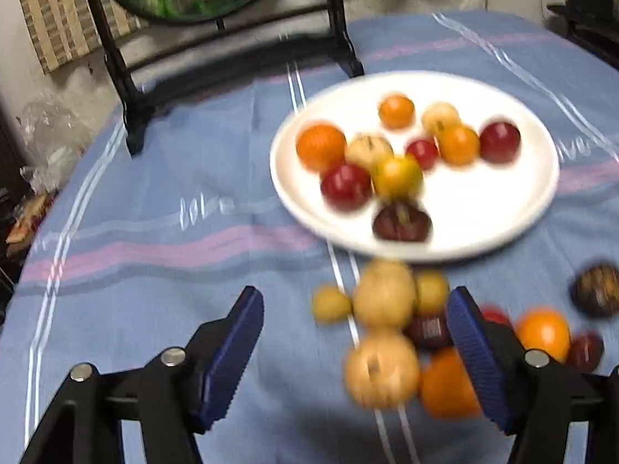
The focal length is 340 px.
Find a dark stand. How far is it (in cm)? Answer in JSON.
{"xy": [141, 106], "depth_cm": 42.9}
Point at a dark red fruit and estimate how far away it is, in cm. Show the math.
Position in the image: (346, 188)
Endpoints: (326, 199), (369, 175)
Apparent size = √((369 − 326)² + (199 − 175)²) = 49 px
True size ≈ 3.7 cm
Distance = focal length × true size ÷ apparent size = 340 × 3.7 ÷ 49 = 25.7 cm
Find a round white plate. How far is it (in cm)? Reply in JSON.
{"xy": [483, 205], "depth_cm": 26.0}
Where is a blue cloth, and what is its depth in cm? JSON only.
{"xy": [150, 244], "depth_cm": 26.8}
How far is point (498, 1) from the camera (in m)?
1.03
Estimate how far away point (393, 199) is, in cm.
25.1
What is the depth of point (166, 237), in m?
0.28
